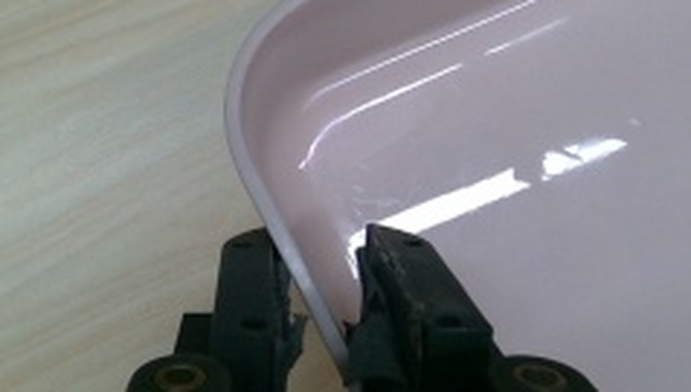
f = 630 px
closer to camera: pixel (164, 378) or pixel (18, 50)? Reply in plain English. Between pixel (18, 50) and pixel (164, 378), the nearer to the camera turns out to be pixel (164, 378).
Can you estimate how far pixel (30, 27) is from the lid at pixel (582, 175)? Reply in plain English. Pixel (30, 27) lies at a distance from the lid at pixel (582, 175) of about 180 mm.
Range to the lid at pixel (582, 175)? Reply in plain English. From the lens, the lid at pixel (582, 175) is about 201 mm away.
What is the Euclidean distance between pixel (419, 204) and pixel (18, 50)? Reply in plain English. The estimated distance from pixel (18, 50) to pixel (419, 204) is 137 mm.
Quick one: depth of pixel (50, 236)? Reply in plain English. The camera sees pixel (50, 236) at a depth of 187 mm.
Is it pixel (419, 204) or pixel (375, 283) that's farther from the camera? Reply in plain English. Out of pixel (419, 204) and pixel (375, 283), the one further from the camera is pixel (419, 204).
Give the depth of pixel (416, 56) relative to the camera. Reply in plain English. The distance from the camera to pixel (416, 56) is 194 mm.
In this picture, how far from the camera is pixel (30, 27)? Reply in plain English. The range from the camera to pixel (30, 27) is 199 mm.
